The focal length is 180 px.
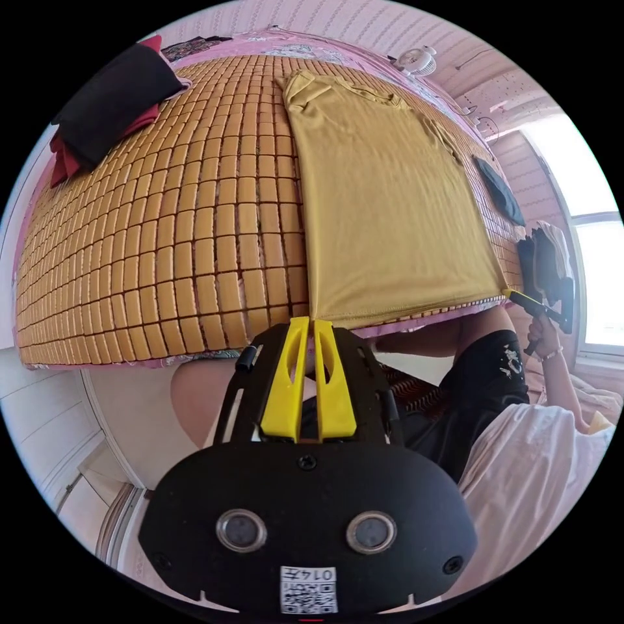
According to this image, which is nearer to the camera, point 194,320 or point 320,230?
point 194,320

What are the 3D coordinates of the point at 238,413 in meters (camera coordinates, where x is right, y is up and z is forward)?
(-0.030, -0.037, 0.064)

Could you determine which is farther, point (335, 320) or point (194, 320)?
point (335, 320)

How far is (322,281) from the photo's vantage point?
205 mm

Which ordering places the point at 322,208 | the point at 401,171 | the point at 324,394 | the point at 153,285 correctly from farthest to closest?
the point at 401,171, the point at 322,208, the point at 153,285, the point at 324,394

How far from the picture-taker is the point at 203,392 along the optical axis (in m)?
0.182

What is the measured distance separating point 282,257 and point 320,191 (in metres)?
0.107

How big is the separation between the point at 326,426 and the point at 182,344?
7.30 inches

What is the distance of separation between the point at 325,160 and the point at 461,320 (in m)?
0.556

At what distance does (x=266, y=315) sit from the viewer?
0.188 metres

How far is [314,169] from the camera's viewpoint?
0.200 meters

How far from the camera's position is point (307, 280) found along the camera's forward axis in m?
0.200

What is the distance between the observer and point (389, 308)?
232 mm

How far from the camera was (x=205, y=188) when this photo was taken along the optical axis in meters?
0.162

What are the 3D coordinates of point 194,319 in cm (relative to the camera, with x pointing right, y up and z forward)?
(-12.8, -0.1, 16.9)

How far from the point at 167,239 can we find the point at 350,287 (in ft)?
0.728

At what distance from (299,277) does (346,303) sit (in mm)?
63

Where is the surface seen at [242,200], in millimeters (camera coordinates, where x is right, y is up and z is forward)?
(-83, 135, 175)

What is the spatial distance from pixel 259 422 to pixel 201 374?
0.174 m

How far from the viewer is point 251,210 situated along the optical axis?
0.179 metres

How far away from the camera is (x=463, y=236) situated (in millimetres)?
289

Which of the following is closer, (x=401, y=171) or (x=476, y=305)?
(x=401, y=171)

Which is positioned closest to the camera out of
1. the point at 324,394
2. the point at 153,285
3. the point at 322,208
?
the point at 324,394
